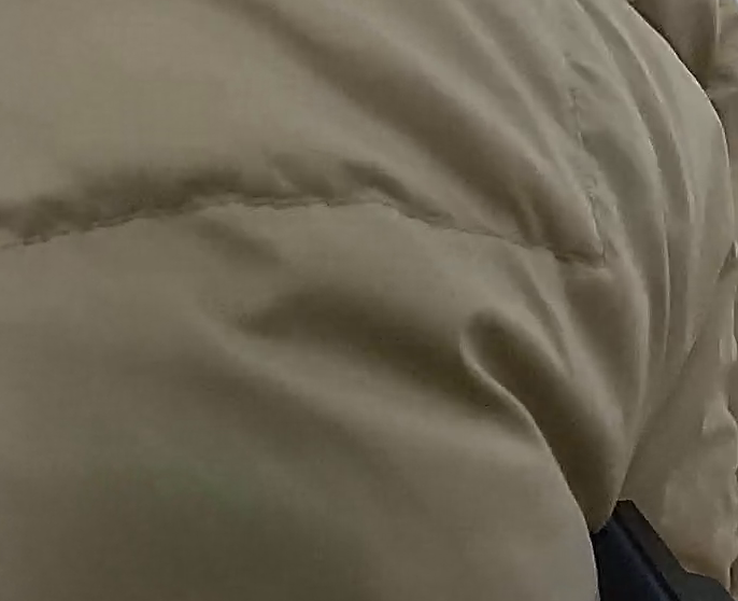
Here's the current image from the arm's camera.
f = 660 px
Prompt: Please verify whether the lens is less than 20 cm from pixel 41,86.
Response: yes

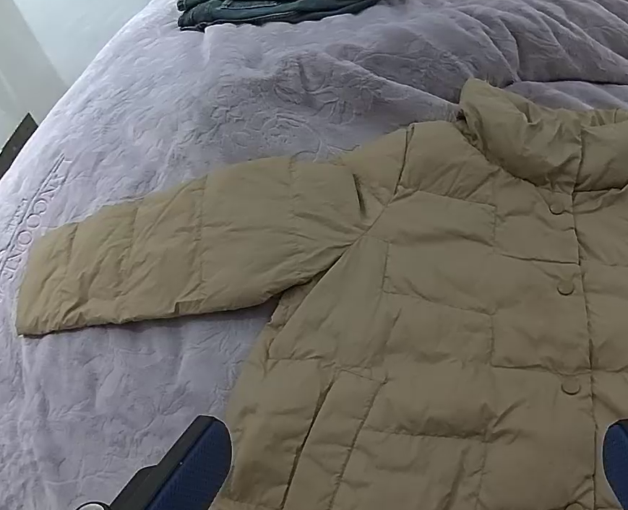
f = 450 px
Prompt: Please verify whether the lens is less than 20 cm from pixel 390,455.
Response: no

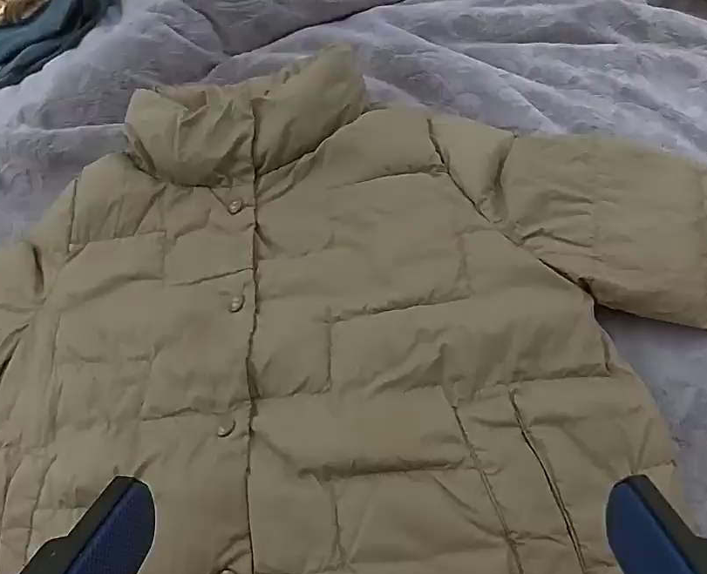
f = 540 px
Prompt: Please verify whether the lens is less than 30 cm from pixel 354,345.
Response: no

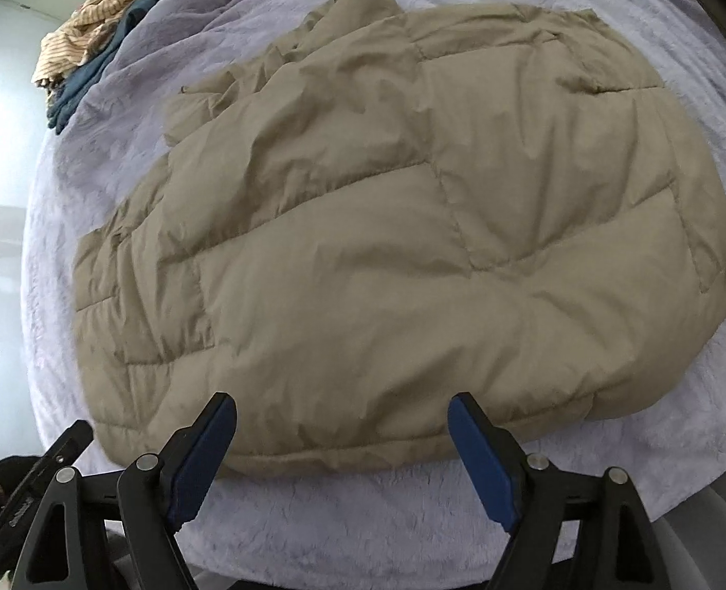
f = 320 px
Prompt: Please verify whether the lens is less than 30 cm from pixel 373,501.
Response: yes

